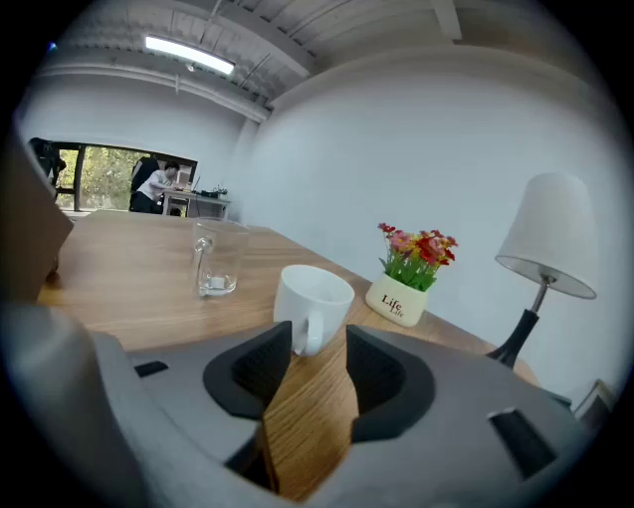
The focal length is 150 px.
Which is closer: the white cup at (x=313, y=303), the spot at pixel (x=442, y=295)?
the white cup at (x=313, y=303)

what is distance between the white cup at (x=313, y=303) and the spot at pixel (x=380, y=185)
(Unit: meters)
about 1.00 m

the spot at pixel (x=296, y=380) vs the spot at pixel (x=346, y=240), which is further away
the spot at pixel (x=346, y=240)

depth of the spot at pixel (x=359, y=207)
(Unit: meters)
about 1.00 m

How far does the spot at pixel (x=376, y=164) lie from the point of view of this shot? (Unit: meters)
about 0.90 m

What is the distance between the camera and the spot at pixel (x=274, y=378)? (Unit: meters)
about 0.08 m

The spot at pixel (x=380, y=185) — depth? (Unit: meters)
about 0.89 m

